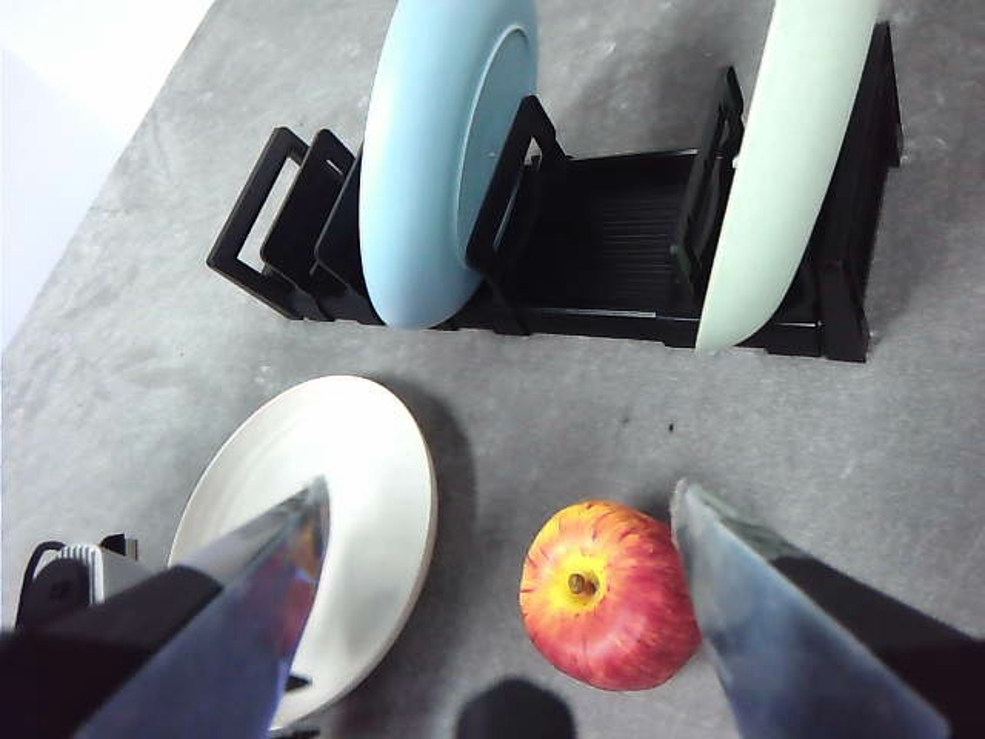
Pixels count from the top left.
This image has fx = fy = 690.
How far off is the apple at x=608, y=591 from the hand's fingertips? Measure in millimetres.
139 millimetres
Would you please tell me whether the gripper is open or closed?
It is open.
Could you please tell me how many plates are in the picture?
There are three plates.
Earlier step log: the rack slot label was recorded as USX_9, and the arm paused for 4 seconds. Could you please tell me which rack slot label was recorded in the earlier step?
USX_9
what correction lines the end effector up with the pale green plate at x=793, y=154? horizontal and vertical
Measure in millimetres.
Right: 80 millimetres / up: 58 millimetres
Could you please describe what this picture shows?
A gripper is over a grey surface with a red and yellow apple, a white plate, and a black rack holding a light blue plate and a pale green plate.
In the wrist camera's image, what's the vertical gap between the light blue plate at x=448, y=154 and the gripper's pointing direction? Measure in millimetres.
Up: 51 millimetres
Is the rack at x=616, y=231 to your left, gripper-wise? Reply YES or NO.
NO
